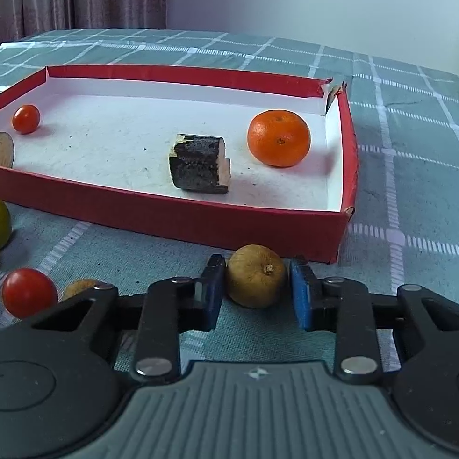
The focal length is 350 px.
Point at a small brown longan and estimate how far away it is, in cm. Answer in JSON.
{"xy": [256, 283], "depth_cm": 13.4}
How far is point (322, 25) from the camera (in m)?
1.064
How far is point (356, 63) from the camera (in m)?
0.523
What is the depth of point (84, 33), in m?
0.646
